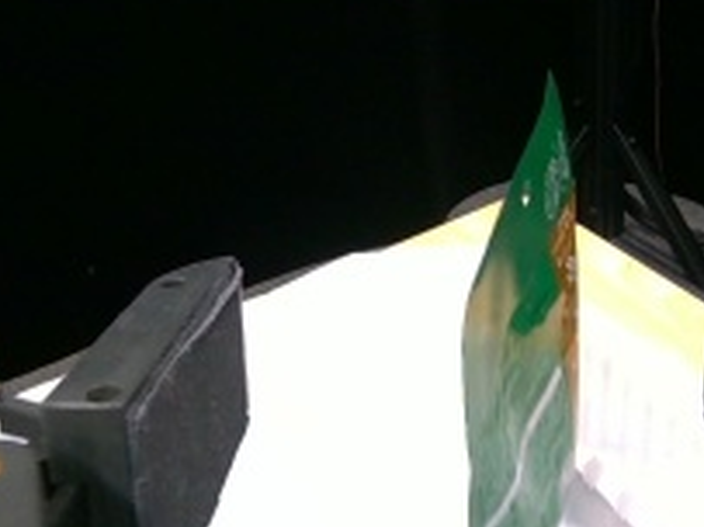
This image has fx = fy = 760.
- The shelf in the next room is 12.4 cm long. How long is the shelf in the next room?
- The shelf in the next room is 12.4 cm long.
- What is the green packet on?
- A bright white surface
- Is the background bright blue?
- No, it's black
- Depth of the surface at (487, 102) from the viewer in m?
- ~1.694 metres
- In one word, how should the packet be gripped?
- Gently
